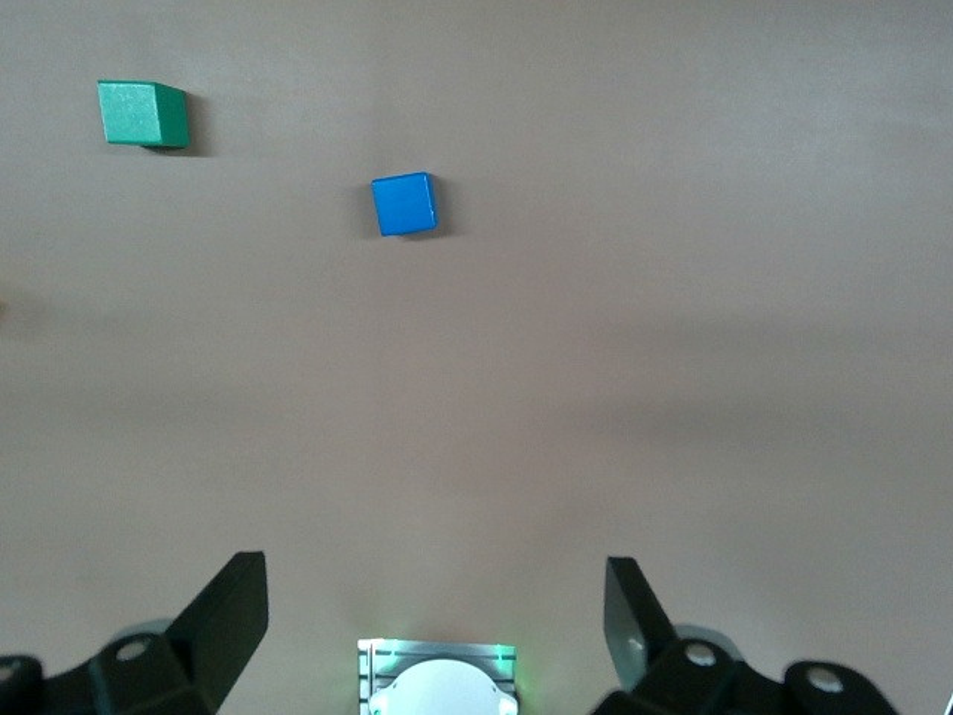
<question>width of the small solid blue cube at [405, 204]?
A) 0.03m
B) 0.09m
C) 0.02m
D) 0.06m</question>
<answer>D</answer>
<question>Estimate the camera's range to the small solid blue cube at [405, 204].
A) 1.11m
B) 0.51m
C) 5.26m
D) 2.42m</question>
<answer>B</answer>
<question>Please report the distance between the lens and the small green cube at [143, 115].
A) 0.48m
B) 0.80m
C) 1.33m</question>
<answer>A</answer>
